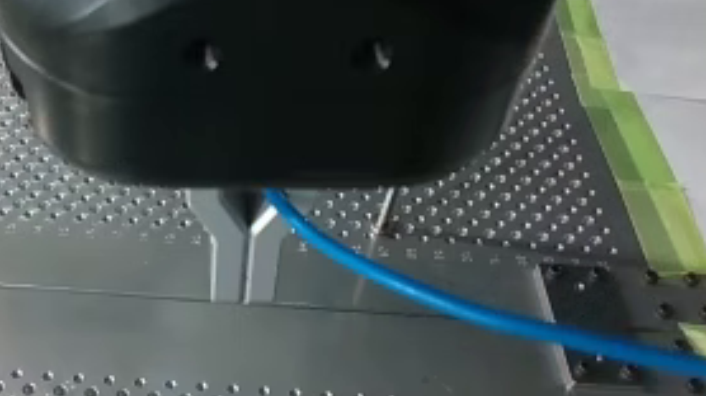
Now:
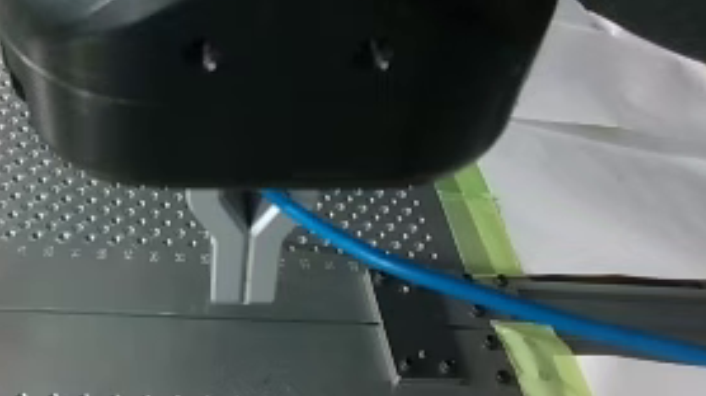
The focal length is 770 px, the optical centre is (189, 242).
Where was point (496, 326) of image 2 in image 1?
[685, 329]
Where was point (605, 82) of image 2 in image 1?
out of view
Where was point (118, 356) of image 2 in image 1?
[266, 347]
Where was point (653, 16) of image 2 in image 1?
out of view
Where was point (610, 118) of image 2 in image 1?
out of view
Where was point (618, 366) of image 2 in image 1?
out of view
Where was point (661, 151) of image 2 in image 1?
out of view
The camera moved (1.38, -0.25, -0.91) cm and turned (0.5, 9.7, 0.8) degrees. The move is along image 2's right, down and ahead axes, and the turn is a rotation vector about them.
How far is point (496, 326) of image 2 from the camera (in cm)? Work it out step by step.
Same point in image 1: (685, 329)
Lens distortion: small
Without the rotation = (685, 329) rotated by (-0.5, -9.7, -0.8) degrees = (519, 323)
Disparity in x = 519 - 496 = 23 px
Pixels from centre = 519 - 189 = 330 px
Depth = (focal length × move right - pixels from centre × move ahead) / disparity = (770 × 1.38 - 330 × (-0.91)) / 23 = (1062.6 - (-300.3)) / 23 = 1362.9 / 23 = 59.3 cm
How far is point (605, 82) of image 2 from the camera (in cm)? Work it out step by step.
Same point in image 1: out of view, so can't triangulate
Depth by eye ≈ 86.9 cm
